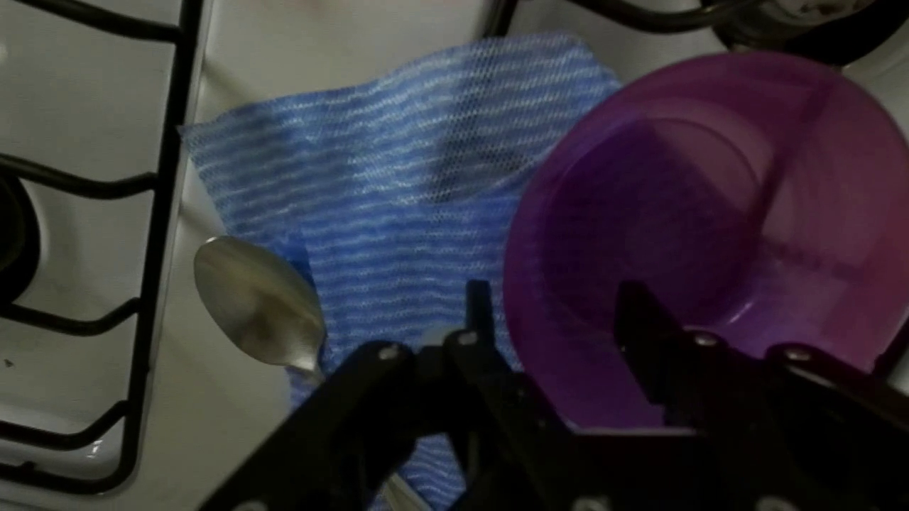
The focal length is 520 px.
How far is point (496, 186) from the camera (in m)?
0.186
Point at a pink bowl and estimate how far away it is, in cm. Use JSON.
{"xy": [711, 177], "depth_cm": 17.0}
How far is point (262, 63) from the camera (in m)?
0.196
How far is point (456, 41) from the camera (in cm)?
19.5
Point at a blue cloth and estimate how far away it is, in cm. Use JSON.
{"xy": [398, 163], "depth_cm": 19.7}
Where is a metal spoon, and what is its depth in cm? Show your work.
Pixel: (258, 301)
Opposite edges: (203, 245), (317, 359)
Span in pixels = √((317 - 203)² + (359 - 245)²) = 161 px
Actual span ≈ 6.5 cm
Distance = focal length × actual span / span in pixels = 520 × 6.5 / 161 = 21.0 cm
